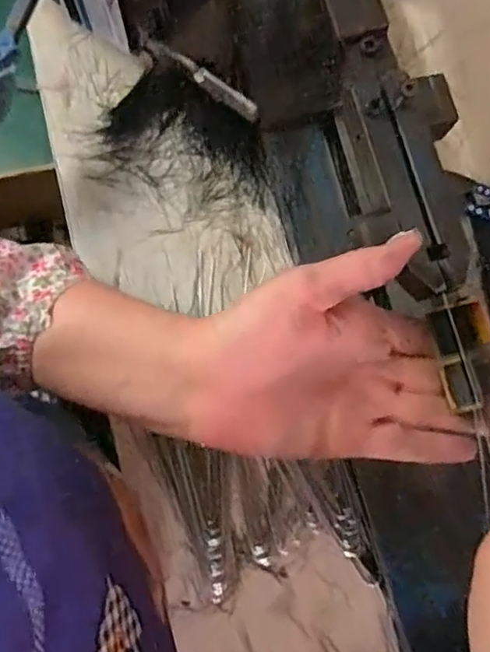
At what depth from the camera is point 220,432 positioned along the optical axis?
275mm

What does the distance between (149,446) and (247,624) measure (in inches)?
5.51

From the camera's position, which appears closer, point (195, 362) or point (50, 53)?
point (195, 362)

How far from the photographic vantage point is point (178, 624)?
1.380 feet

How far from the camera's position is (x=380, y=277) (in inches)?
10.37

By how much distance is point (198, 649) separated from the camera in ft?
1.38

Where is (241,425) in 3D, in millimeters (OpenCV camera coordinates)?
(-1, 44, 273)

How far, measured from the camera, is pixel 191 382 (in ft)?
0.88

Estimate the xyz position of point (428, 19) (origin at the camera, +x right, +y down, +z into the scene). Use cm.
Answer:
(15.4, -25.7, 47.6)

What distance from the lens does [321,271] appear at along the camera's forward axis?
0.852ft

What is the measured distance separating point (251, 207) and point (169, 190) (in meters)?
0.07

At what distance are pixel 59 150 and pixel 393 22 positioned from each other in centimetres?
29.8

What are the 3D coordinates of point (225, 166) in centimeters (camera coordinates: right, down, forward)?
(-1.4, -12.8, 46.2)

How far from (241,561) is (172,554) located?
50mm

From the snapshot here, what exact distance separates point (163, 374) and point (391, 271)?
11.4 cm

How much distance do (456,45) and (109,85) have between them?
28.8 centimetres

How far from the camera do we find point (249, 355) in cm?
26.4

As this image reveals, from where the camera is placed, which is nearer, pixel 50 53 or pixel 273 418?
pixel 273 418

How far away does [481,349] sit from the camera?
286 millimetres

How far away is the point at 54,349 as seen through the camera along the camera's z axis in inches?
11.77
